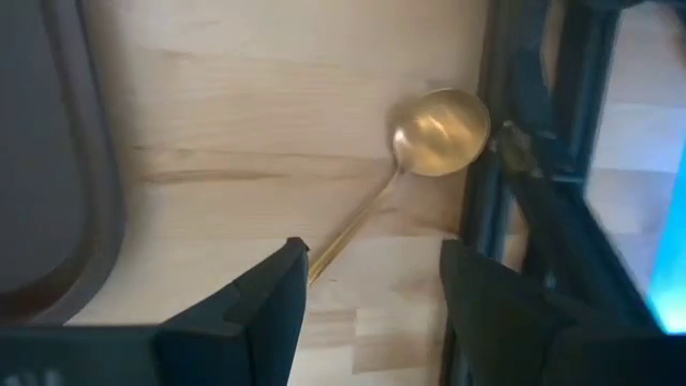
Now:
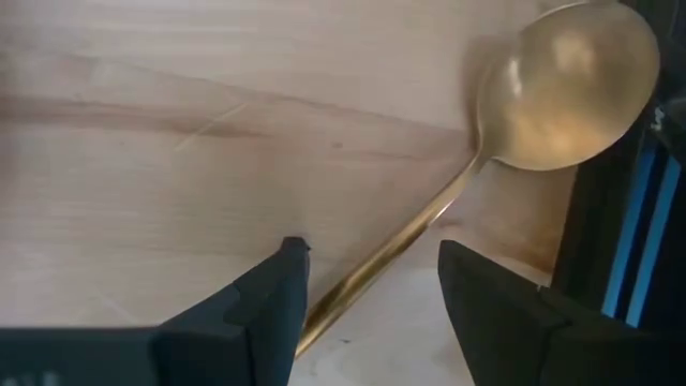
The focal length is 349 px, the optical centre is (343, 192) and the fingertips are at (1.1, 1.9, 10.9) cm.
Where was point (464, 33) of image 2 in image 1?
[385, 102]
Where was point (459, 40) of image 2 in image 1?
[382, 106]
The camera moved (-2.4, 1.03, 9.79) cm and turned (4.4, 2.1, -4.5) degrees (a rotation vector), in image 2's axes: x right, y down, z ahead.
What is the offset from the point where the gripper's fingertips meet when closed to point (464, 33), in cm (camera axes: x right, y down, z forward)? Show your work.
Same point in image 1: (385, 102)
Lens distortion: small
Corrected for the turn = (385, 102) rotated by (-4.4, -2.1, 4.5) degrees = (377, 133)
Disparity in y = 133 - 33 = 100 px
Pixels from centre = 133 - 192 = -59 px
Depth = (focal length * move down - pixels from centre * move ahead) / disparity = (349 * 1.03 - (-59) * 9.79) / 100 = (359.47 - (-577.61)) / 100 = 937.08 / 100 = 9.4 cm
Right of the camera = (x - centre x) * depth / focal length = (464 - 343) * 9.4 / 349 = 3.3 cm
Down from the camera = (y - centre y) * depth / focal length = (33 - 192) * 9.4 / 349 = -4.3 cm
From the fingertips = (right, down, depth) - fingertips = (3.3, -4.3, 9.4) - (1.1, 1.9, 10.9) = (2.2, -6.2, -1.5) cm
Between the fingers? no
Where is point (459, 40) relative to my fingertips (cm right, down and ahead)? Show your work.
Same point in image 1: (382, 106)
Lens distortion: small
Corrected for the turn = (382, 106) rotated by (-4.4, -2.1, 4.5) degrees = (374, 137)
Disparity in y = 137 - 40 = 97 px
Pixels from centre = 137 - 192 = -55 px
Depth = (focal length * move down - pixels from centre * move ahead) / disparity = (349 * 1.03 - (-55) * 9.79) / 97 = (359.47 - (-538.45)) / 97 = 897.92 / 97 = 9.3 cm
Right of the camera = (x - centre x) * depth / focal length = (459 - 343) * 9.3 / 349 = 3.1 cm
Down from the camera = (y - centre y) * depth / focal length = (40 - 192) * 9.3 / 349 = -4.1 cm
From the fingertips = (right, down, depth) - fingertips = (3.1, -4.1, 9.3) - (1.1, 1.9, 10.9) = (2.0, -6.0, -1.6) cm
Between the fingers? no
